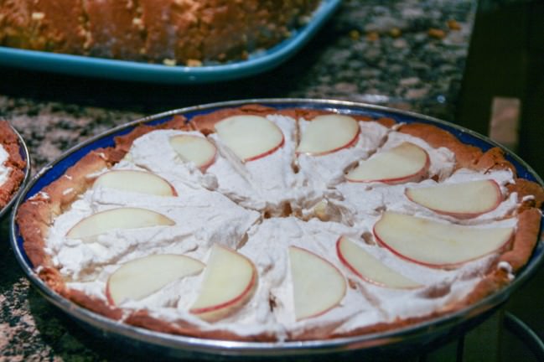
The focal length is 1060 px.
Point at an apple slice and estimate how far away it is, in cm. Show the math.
Position in the image: (437, 240)
Opposite edges: (374, 233), (505, 245)
Span in pixels = sqrt((505 - 374)^2 + (245 - 233)^2) = 132 px
Physical span ≈ 6.4 cm
Distance from the camera = focal length * physical span / span in pixels = 1060 * 6.4 / 132 = 51.4 cm
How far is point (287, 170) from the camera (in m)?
0.585
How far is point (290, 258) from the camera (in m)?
0.506
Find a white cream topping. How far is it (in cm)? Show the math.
Position in the image: (271, 235)
Opposite edges: (49, 232), (512, 225)
Span in pixels = sqrt((512 - 49)^2 + (232 - 225)^2) = 463 px
Physical span ≈ 23.1 cm
Distance from the camera = focal length * physical span / span in pixels = 1060 * 23.1 / 463 = 52.9 cm
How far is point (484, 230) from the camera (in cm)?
51.9
